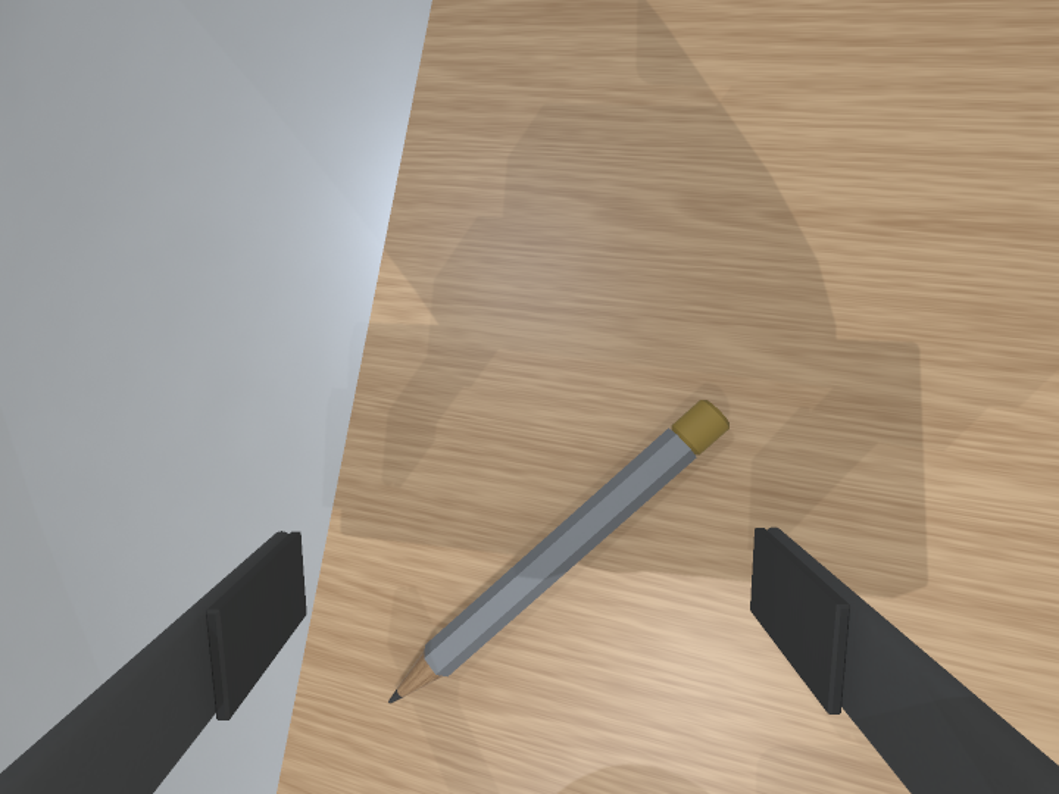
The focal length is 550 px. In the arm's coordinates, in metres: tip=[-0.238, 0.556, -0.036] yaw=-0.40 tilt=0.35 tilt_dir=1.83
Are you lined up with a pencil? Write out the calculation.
Pencil: pixel (567, 544)
Where the gripper would land: (544, 556)
Error right in the picture ~ 0.006 m
Error up in the picture ~ 0.004 m
Picture right, in the arm's axes = (cos(yaw), sin(yaw)) = (cos(-0.40), sin(-0.40)) = (0.921, -0.389)
Picture up, in the arm's axes = (-sin(yaw), cos(yaw)) = (0.389, 0.921)
Move = error right * picture right + error up * picture up = 0.006 * (0.921, -0.389) + 0.004 * (0.389, 0.921) = (0.007, 0.001) m
Goal = tip + move = (-0.238, 0.556) + (0.007, 0.001) = (-0.231, 0.557) m
Distance to move = sqrt(0.007**2 + 0.001**2) = 0.007 m
Lined up (within 0.02 m)? 0.007 < 0.02, so yes
